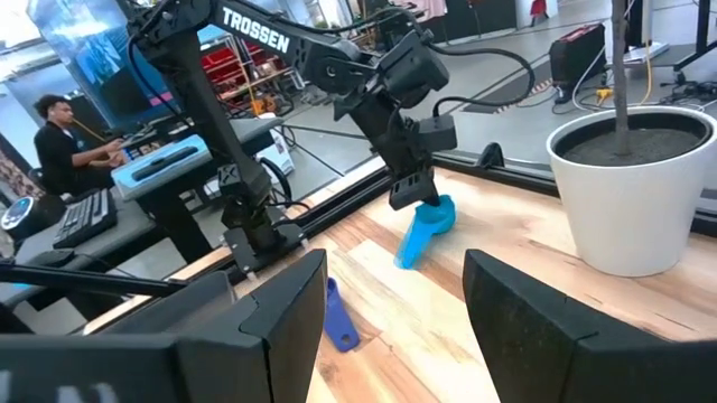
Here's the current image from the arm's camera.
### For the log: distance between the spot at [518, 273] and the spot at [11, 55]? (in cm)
576.0 centimeters

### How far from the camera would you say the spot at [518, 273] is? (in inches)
3.4 inches

